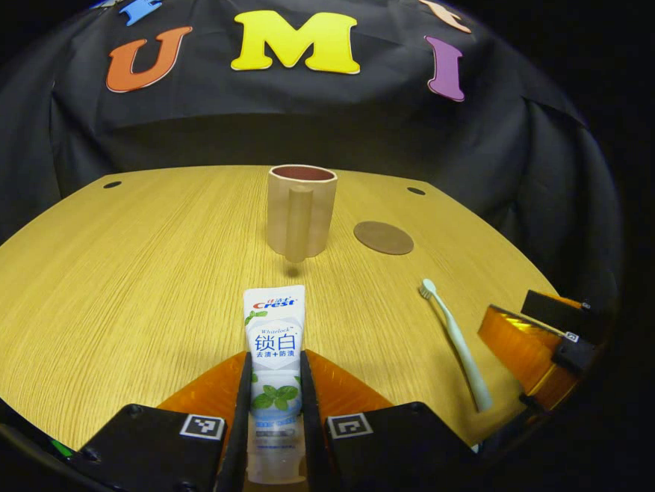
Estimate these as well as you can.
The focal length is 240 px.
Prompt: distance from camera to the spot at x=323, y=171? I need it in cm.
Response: 25.7 centimetres

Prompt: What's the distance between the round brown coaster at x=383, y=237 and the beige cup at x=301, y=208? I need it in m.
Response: 0.166 metres

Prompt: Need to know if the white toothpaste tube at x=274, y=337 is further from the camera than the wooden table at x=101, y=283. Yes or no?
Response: No

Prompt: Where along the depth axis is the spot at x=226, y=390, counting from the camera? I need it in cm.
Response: 8.4 centimetres

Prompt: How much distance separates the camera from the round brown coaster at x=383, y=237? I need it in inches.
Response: 12.9 inches

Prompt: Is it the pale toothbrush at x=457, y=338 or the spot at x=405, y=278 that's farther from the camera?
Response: The spot at x=405, y=278

